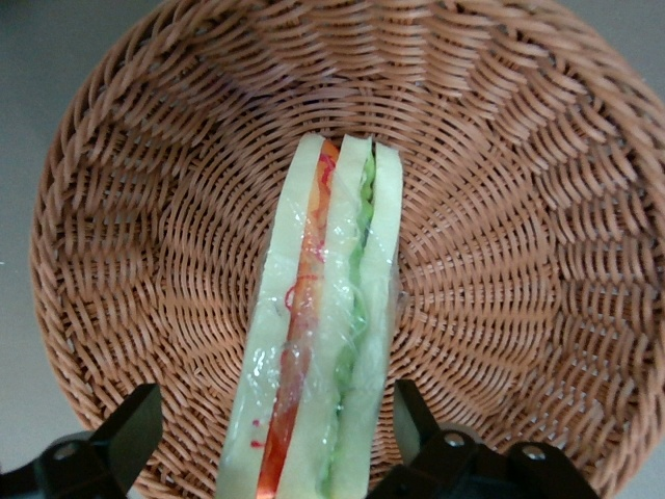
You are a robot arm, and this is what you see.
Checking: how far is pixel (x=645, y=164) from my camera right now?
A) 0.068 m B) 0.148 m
B

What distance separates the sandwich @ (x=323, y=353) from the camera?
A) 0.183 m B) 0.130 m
B

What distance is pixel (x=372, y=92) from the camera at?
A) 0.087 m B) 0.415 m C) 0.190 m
C

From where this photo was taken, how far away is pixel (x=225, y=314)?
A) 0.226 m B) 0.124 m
A

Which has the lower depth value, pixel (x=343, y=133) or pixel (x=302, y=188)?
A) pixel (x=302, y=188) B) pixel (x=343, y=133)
A

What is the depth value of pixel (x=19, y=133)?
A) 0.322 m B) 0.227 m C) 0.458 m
B

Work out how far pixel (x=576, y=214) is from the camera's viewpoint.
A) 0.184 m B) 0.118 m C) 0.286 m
A

